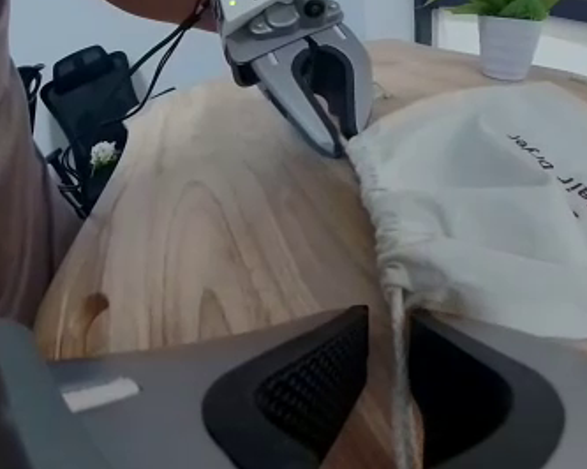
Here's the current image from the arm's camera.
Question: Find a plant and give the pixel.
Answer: (505, 4)

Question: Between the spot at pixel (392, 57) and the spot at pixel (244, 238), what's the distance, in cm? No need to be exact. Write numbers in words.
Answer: Fifty-two centimetres

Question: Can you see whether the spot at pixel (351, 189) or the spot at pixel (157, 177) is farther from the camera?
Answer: The spot at pixel (157, 177)

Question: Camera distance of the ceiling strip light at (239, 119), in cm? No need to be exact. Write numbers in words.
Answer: Not in view

